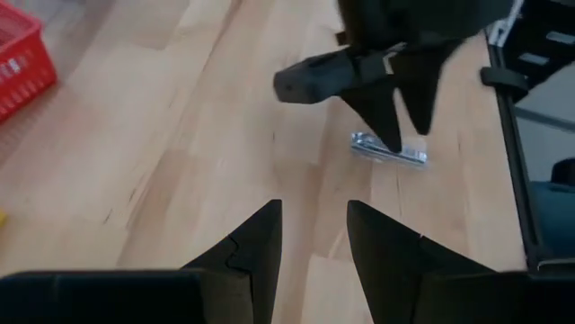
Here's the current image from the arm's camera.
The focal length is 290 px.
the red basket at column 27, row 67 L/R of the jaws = left
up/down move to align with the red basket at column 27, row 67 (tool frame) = up 0.05 meters
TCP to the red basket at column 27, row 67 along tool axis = 0.14 meters
